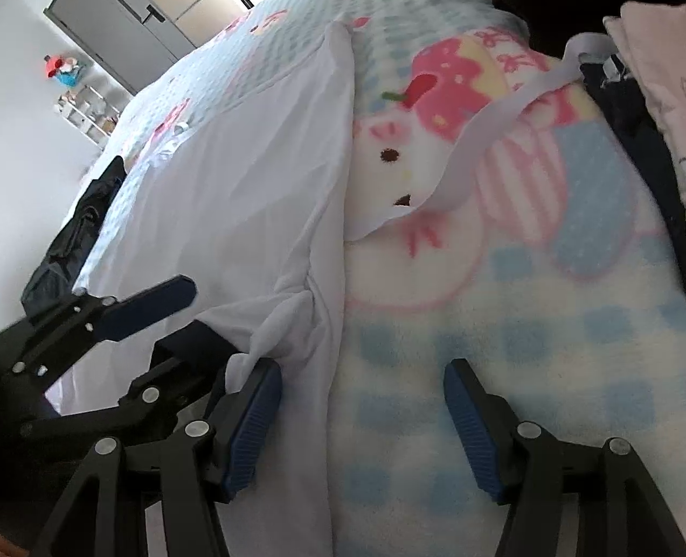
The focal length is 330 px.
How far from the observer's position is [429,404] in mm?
94

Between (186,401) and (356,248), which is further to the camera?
(356,248)

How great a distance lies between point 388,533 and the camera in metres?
0.078

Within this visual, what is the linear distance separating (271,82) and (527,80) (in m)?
0.282

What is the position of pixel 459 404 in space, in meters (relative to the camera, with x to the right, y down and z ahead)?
(0.033, 0.036, 0.085)

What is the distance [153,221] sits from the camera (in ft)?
0.987

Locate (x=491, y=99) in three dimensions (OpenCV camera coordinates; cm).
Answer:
(7.5, -9.3, 14.1)

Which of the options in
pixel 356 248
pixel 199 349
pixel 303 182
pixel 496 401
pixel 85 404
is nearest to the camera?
pixel 496 401

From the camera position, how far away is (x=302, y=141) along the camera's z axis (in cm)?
20.9

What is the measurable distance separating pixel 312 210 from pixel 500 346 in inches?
4.35

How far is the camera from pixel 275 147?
0.226 meters

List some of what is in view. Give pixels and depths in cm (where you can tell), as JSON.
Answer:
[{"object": "checked cartoon blanket", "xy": [549, 360], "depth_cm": 8.0}, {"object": "grey cabinet", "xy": [118, 15]}, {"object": "white strap", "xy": [490, 134], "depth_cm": 13.2}]

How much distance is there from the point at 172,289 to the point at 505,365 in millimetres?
151

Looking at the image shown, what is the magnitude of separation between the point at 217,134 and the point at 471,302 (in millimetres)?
326

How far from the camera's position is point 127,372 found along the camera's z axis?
7.67 inches

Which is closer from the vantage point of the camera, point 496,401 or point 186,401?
point 496,401

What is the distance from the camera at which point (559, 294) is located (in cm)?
8.9

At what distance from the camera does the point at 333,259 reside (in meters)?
0.144
